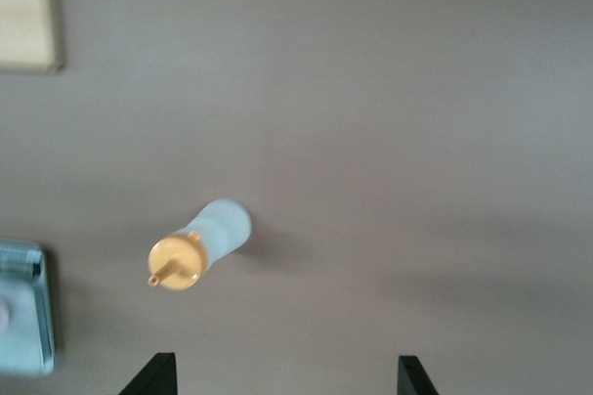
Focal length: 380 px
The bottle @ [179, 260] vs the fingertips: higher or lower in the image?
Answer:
Higher
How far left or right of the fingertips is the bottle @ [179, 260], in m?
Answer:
Left 0.117 m
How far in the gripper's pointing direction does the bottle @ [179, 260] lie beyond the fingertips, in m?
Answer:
About 0.198 m
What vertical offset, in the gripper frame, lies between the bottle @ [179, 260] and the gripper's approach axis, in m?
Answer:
Up 0.004 m
